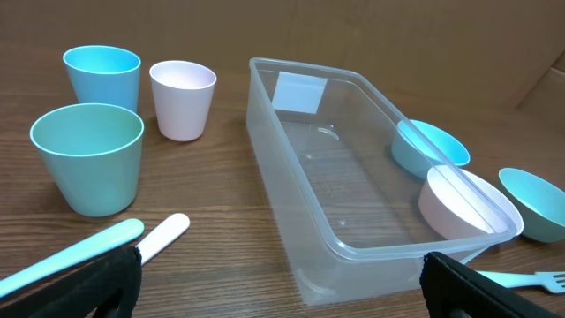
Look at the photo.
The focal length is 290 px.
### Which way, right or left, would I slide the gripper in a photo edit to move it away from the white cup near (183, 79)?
Right.

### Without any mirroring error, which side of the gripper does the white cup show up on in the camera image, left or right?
Left.

